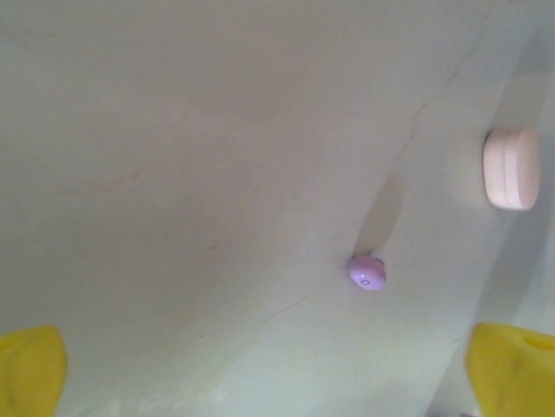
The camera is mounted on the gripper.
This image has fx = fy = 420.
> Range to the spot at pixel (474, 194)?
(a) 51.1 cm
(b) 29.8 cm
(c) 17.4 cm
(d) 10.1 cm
(b)
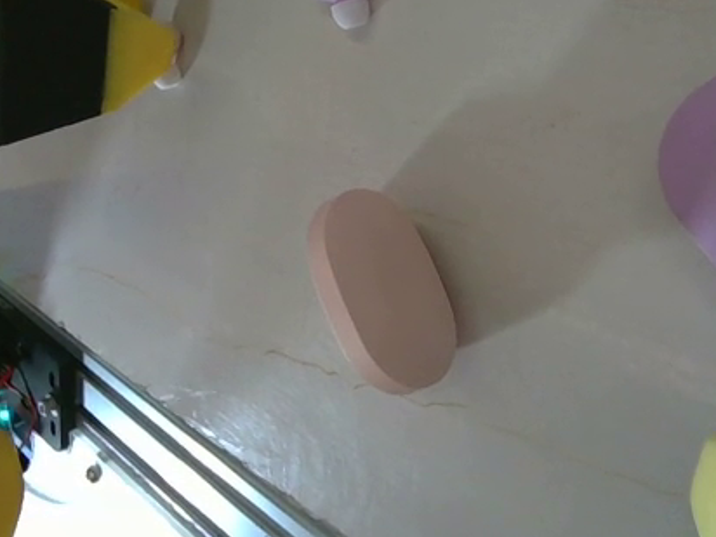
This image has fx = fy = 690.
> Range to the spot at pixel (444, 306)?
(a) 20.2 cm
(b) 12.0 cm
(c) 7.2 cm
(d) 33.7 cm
(a)
